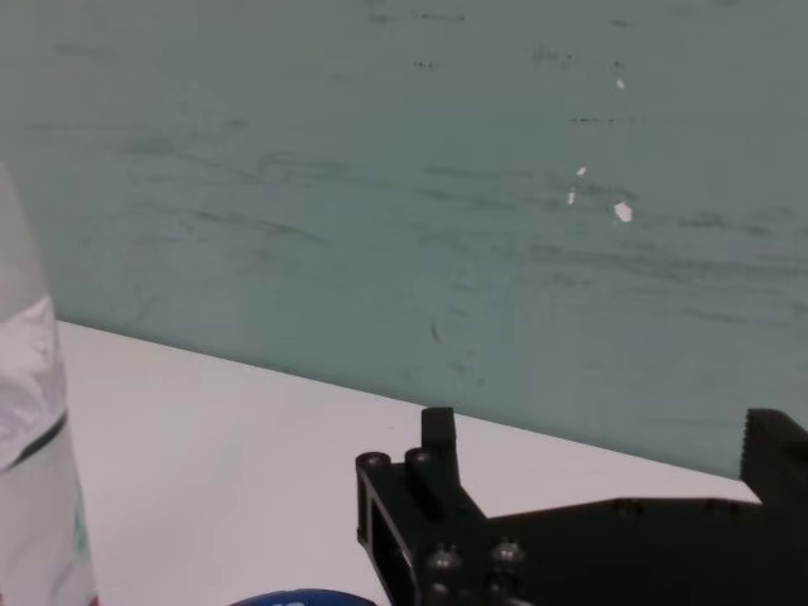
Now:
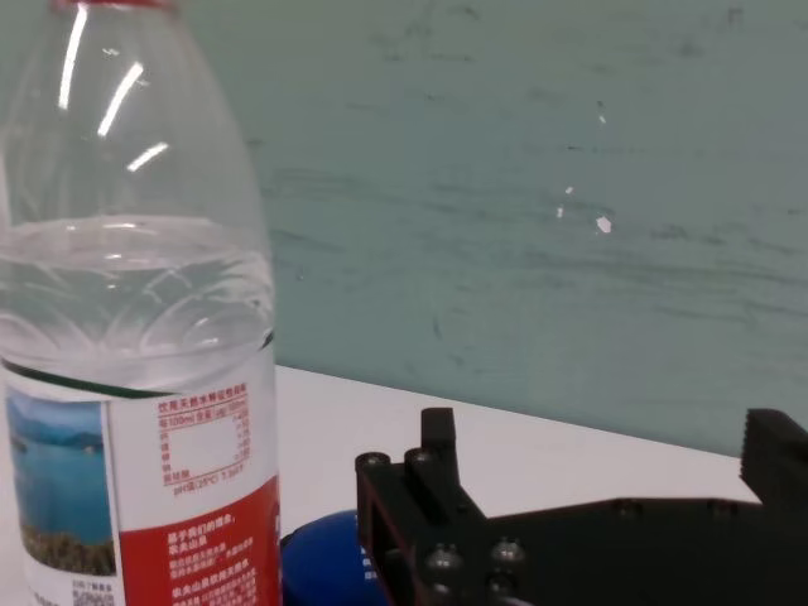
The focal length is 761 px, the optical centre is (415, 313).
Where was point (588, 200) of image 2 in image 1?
[604, 183]
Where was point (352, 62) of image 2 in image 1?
[335, 28]
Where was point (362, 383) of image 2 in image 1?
[356, 391]
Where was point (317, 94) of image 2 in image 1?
[298, 66]
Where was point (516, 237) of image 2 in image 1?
[521, 228]
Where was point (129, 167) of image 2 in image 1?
out of view
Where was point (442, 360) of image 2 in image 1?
[442, 368]
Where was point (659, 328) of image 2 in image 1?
[689, 336]
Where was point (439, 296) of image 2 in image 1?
[437, 295]
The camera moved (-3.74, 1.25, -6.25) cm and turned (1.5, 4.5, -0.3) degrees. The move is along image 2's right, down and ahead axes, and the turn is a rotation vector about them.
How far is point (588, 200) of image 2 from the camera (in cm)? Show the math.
Match in image 1: (604, 183)
Lens distortion: small
Corrected for the turn = (604, 183) rotated by (-1.5, -4.5, 0.3) degrees = (542, 206)
Shift in x = 542 − 588 = -46 px
Pixels from centre = 542 − 415 = 127 px
Depth = (focal length × move right − pixels from centre × move ahead) / shift = (761 × (-3.74) − 127 × (-6.25)) / (-46) = (-2846.14 − (-793.75)) / (-46) = -2052.39 / (-46) = 44.6 cm
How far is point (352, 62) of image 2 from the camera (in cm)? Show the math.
Match in image 1: (335, 28)
Lens distortion: small
Corrected for the turn = (335, 28) rotated by (-1.5, -4.5, 0.3) degrees = (276, 47)
Shift in x = 276 − 352 = -76 px
Pixels from centre = 276 − 415 = -139 px
Depth = (focal length × move right − pixels from centre × move ahead) / shift = (761 × (-3.74) − (-139) × (-6.25)) / (-76) = (-2846.14 − 868.75) / (-76) = -3714.89 / (-76) = 48.9 cm
